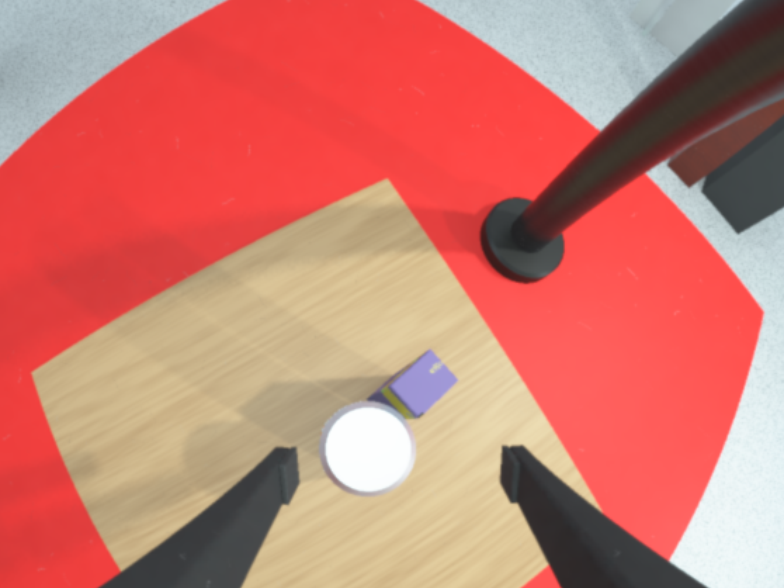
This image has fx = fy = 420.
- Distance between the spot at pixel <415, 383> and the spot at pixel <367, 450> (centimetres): 4.7
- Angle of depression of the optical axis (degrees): 70
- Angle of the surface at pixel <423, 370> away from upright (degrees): 89
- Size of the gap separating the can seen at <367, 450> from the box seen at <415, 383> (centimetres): 0.6
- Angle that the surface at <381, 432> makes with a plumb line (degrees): 90
